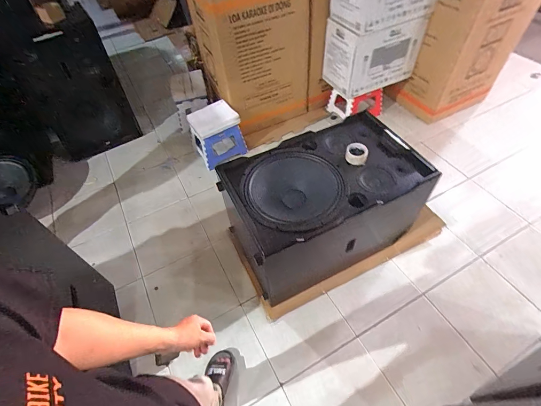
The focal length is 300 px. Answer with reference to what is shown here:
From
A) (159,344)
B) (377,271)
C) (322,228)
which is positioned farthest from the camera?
(377,271)

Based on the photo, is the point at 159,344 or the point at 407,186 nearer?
the point at 159,344

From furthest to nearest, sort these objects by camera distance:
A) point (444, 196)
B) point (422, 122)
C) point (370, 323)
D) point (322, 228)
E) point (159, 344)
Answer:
point (422, 122), point (444, 196), point (370, 323), point (322, 228), point (159, 344)

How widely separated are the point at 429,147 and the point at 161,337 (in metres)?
2.208

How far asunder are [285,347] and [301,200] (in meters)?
0.673

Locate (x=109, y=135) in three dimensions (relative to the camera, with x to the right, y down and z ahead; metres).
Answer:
(-1.158, -0.485, 2.184)

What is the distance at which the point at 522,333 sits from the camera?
1.353 meters

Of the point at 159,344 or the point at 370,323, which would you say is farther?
the point at 370,323

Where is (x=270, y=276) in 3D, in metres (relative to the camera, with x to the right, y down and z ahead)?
(0.000, 0.369, 1.518)

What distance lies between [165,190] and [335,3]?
151.0 cm

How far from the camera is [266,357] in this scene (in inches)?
53.27

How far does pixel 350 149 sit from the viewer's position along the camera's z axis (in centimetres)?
138.0

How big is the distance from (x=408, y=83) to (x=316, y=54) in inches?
27.67

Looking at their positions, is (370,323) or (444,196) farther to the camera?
(444,196)

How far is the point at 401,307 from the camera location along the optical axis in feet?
4.809

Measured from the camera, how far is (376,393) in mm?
1231

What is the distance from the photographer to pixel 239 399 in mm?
1269

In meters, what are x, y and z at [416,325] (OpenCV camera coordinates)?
(0.677, 0.567, 1.405)

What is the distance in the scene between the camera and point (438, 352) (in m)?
1.315

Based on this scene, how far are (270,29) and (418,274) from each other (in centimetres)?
162.8

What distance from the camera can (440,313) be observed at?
1.431m

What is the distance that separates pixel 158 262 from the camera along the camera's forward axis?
166.5 centimetres

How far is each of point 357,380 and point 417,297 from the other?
50.4 cm
